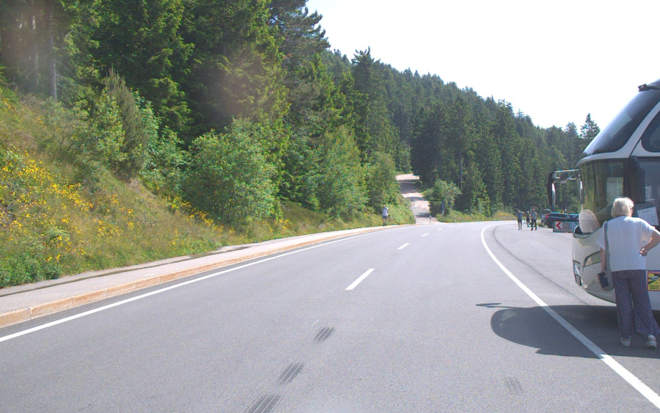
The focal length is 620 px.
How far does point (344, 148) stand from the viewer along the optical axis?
47.7 meters

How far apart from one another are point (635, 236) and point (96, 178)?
1678 cm

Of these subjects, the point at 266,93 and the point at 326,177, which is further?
the point at 326,177

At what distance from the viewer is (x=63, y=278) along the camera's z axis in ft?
42.1

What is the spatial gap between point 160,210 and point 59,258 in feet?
33.4

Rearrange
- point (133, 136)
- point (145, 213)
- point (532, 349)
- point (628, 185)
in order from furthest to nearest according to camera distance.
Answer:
point (133, 136) → point (145, 213) → point (628, 185) → point (532, 349)

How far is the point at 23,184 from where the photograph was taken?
1618 centimetres

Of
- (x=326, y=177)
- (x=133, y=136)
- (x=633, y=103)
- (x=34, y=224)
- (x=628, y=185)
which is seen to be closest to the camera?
(x=628, y=185)

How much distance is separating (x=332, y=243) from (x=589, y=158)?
1830 cm

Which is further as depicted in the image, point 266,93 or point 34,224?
point 266,93

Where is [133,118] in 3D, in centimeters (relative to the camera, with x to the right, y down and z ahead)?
(-736, -314, 2328)

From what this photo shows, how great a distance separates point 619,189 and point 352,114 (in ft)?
188

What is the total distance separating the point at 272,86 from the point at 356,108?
2517cm

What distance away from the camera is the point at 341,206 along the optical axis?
4750 cm

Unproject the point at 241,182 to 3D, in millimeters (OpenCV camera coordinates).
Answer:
(-3763, -962, 26439)

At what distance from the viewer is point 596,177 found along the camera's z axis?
33.8ft

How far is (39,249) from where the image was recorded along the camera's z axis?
13.1 m

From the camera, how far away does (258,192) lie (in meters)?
28.4

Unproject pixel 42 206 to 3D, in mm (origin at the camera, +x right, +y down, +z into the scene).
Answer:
(-7134, -5, 15476)

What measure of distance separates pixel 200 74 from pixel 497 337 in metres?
31.4

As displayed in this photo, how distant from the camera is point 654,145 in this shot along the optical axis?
7811 mm

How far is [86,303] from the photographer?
9.73 m

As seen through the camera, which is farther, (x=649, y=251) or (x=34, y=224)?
(x=34, y=224)
